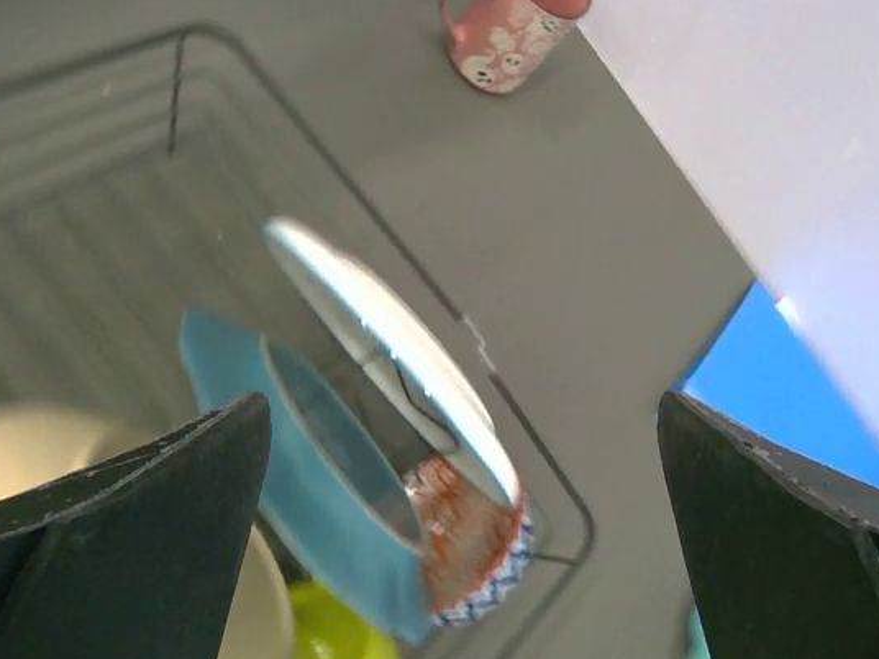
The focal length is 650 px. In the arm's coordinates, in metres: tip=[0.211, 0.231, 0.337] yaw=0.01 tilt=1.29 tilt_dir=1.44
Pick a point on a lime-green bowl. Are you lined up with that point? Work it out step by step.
Lime-green bowl: pixel (338, 656)
Spot straight below the gripper: (312, 480)
Error right in the picture ≈ 0.036 m
Error up in the picture ≈ -0.074 m
Picture right, in the arm's axes = (cos(yaw), sin(yaw)) = (cos(0.01), sin(0.01)) = (1.000, 0.010)
Picture up, in the arm's axes = (-sin(yaw), cos(yaw)) = (-0.010, 1.000)
Move = error right * picture right + error up * picture up = 0.036 * (1.000, 0.010) + (-0.074) * (-0.010, 1.000) = (0.037, -0.074) m
Goal = tip + move = (0.211, 0.231) + (0.037, -0.074) = (0.248, 0.157) m
Length of the move = sqrt(0.037^2 + (-0.074)^2) = 0.083 m
Lined up (within 0.02 m)? 0.083 >= 0.02, so no
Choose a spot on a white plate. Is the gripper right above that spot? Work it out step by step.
White plate: pixel (386, 338)
Spot straight below the gripper: (312, 480)
Error right in the picture ≈ 0.018 m
Error up in the picture ≈ 0.055 m
Picture right, in the arm's axes = (cos(yaw), sin(yaw)) = (cos(0.01), sin(0.01)) = (1.000, 0.010)
Picture up, in the arm's axes = (-sin(yaw), cos(yaw)) = (-0.010, 1.000)
Move = error right * picture right + error up * picture up = 0.018 * (1.000, 0.010) + 0.055 * (-0.010, 1.000) = (0.017, 0.055) m
Goal = tip + move = (0.211, 0.231) + (0.017, 0.055) = (0.228, 0.286) m
Length of the move = sqrt(0.017^2 + 0.055^2) = 0.058 m
Lined up (within 0.02 m)? 0.058 >= 0.02, so no
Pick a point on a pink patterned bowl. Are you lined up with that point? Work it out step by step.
Pink patterned bowl: pixel (479, 535)
Spot straight below the gripper: (312, 480)
Error right in the picture ≈ 0.135 m
Error up in the picture ≈ -0.012 m
Picture right, in the arm's axes = (cos(yaw), sin(yaw)) = (cos(0.01), sin(0.01)) = (1.000, 0.010)
Picture up, in the arm's axes = (-sin(yaw), cos(yaw)) = (-0.010, 1.000)
Move = error right * picture right + error up * picture up = 0.135 * (1.000, 0.010) + (-0.012) * (-0.010, 1.000) = (0.135, -0.011) m
Goal = tip + move = (0.211, 0.231) + (0.135, -0.011) = (0.346, 0.220) m
Length of the move = sqrt(0.135^2 + (-0.011)^2) = 0.135 m
Lined up (within 0.02 m)? 0.135 >= 0.02, so no
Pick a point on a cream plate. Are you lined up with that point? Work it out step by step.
Cream plate: pixel (22, 443)
Spot straight below the gripper: (312, 480)
Error right in the picture ≈ -0.110 m
Error up in the picture ≈ 0.012 m
Picture right, in the arm's axes = (cos(yaw), sin(yaw)) = (cos(0.01), sin(0.01)) = (1.000, 0.010)
Picture up, in the arm's axes = (-sin(yaw), cos(yaw)) = (-0.010, 1.000)
Move = error right * picture right + error up * picture up = -0.110 * (1.000, 0.010) + 0.012 * (-0.010, 1.000) = (-0.110, 0.011) m
Goal = tip + move = (0.211, 0.231) + (-0.110, 0.011) = (0.101, 0.242) m
Length of the move = sqrt((-0.110)^2 + 0.011^2) = 0.111 m
Lined up (within 0.02 m)? 0.111 >= 0.02, so no
